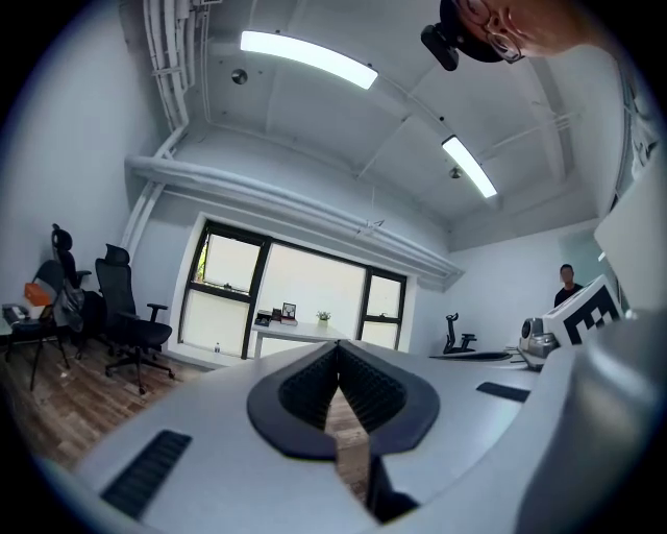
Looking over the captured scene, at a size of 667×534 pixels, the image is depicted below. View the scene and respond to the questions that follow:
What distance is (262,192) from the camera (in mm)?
1394

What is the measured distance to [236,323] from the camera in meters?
1.836

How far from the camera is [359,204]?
2.299m

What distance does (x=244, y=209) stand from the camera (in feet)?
5.744

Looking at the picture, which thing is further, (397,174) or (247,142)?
(397,174)

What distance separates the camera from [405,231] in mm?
2647

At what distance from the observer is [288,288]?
2187 millimetres

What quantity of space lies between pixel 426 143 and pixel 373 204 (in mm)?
1231

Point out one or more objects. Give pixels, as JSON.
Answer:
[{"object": "person", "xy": [568, 285]}]

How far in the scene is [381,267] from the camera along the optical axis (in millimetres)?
2606

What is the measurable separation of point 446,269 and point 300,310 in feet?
9.395

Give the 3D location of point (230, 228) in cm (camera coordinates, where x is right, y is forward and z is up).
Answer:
(-143.9, 190.7, 52.1)

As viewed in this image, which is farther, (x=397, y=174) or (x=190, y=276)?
(x=397, y=174)

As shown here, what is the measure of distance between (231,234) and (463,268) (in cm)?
427.6

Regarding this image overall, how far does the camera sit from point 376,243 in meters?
2.268

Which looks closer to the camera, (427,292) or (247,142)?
(247,142)

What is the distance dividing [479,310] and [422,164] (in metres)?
2.811

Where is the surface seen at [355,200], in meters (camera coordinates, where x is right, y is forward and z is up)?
(0.313, 2.291, 1.010)
